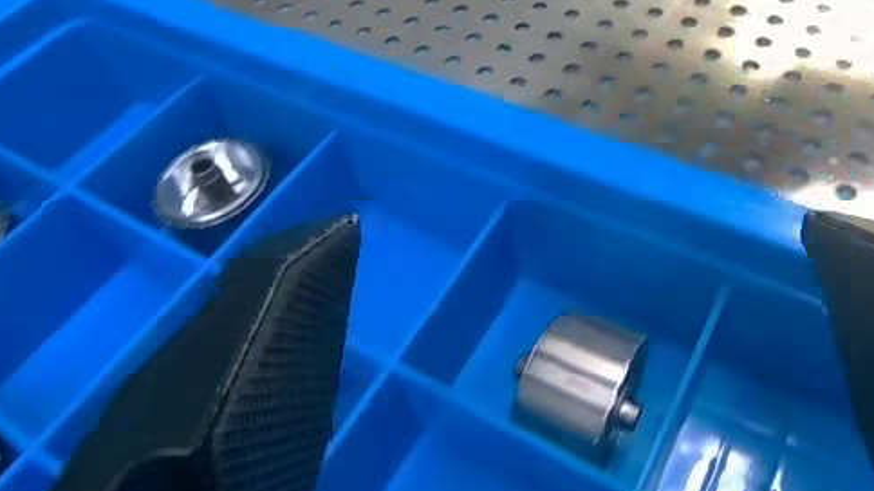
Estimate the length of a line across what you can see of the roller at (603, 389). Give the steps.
Real size ≈ 2.7 cm
Endpoints: (531, 350), (642, 411)
Size in the image = sqrt((642 - 531)^2 + (411 - 350)^2) = 127 px
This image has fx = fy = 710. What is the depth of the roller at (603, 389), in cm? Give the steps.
Distance from the camera = focal length * real size / size in the image = 710 * 2.7 / 127 = 15.1 cm
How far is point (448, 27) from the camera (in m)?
0.298
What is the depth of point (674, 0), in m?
0.295
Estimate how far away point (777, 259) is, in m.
0.145
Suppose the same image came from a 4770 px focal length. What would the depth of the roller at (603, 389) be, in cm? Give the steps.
Distance from the camera = focal length * real size / size in the image = 4770 * 2.7 / 127 = 101.4 cm
